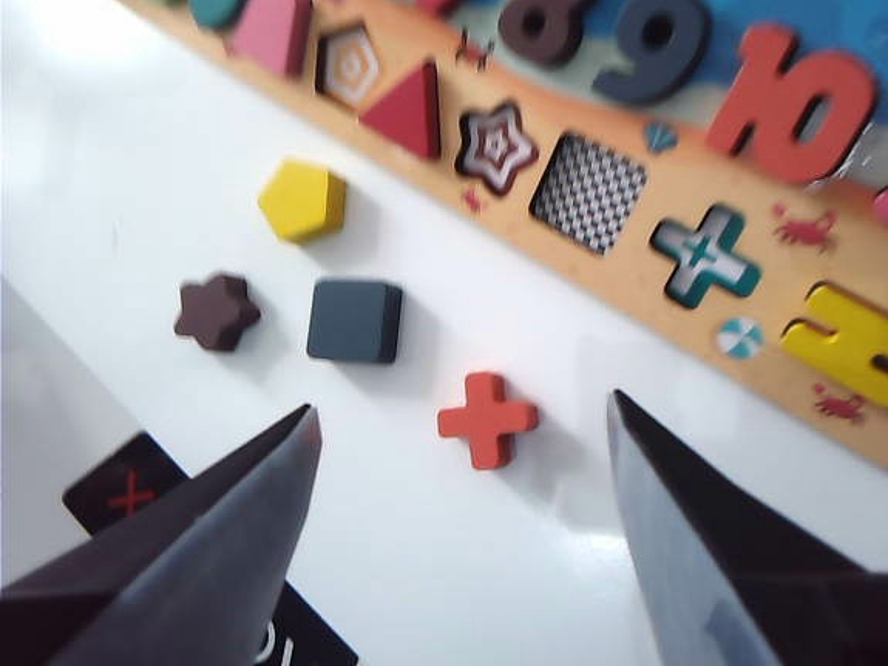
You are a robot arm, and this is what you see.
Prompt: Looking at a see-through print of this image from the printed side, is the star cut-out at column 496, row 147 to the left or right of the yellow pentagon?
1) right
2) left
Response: 1

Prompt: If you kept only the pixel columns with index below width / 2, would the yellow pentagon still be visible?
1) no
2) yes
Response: 2

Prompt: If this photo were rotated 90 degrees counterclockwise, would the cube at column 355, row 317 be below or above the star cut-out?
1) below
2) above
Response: 1

